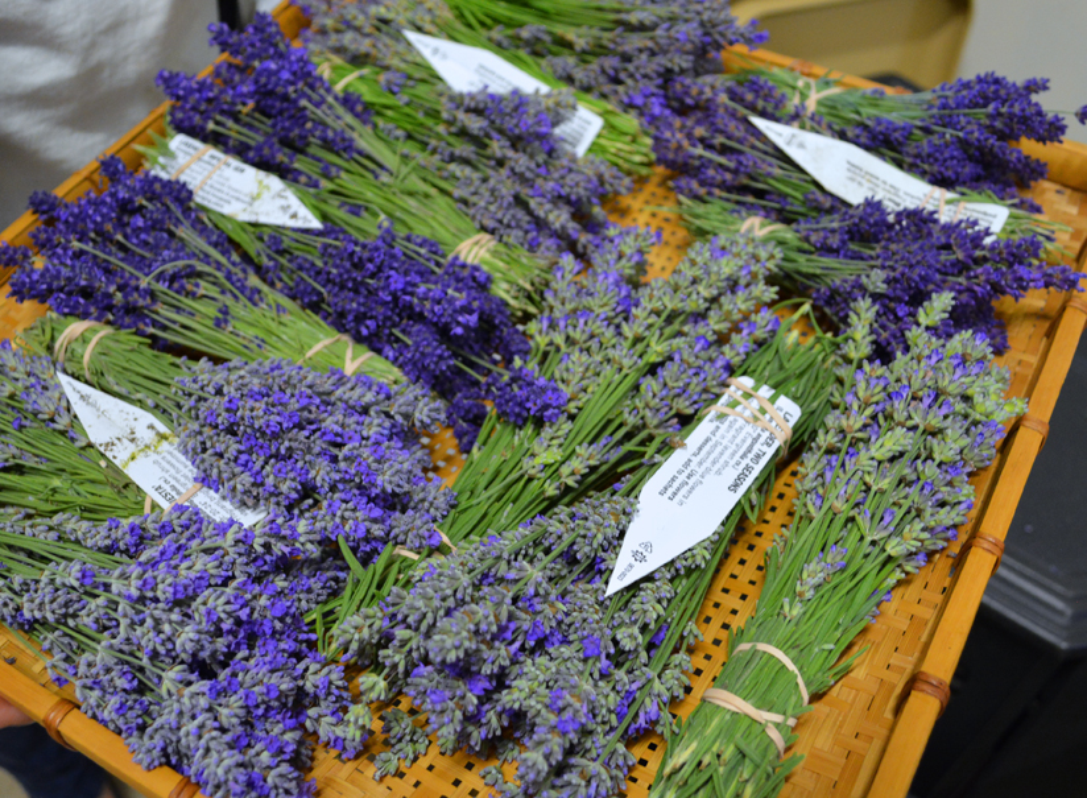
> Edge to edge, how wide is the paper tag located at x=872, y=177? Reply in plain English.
25 mm wide.
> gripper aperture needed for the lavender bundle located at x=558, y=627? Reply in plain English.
My estimate is 90 mm.
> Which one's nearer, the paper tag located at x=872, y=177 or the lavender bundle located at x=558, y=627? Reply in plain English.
The lavender bundle sits closer.
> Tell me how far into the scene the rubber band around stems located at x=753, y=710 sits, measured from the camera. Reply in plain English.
Depth: 337 mm.
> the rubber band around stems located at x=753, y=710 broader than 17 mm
yep
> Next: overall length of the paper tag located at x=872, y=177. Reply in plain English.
138 mm or so.
